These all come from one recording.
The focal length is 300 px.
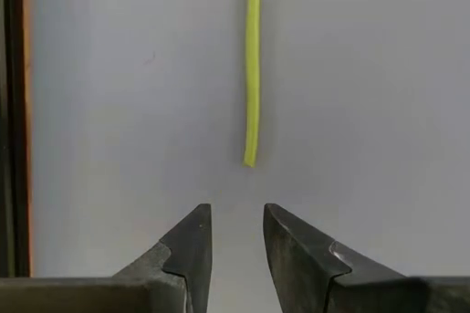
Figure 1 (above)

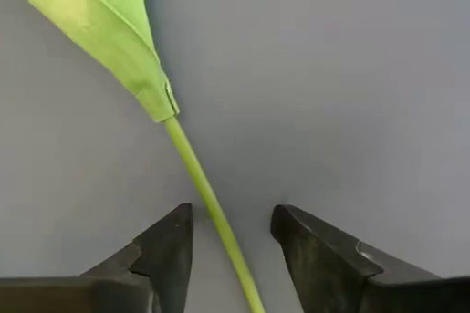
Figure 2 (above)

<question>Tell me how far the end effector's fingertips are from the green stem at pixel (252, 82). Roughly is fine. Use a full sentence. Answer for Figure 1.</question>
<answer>The green stem at pixel (252, 82) is located 49 millimeters from the end effector's fingertips.</answer>
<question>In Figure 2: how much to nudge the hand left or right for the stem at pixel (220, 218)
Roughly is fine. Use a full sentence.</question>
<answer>To be in line with the stem at pixel (220, 218), the fingertips should slide 6 millimeters left.</answer>
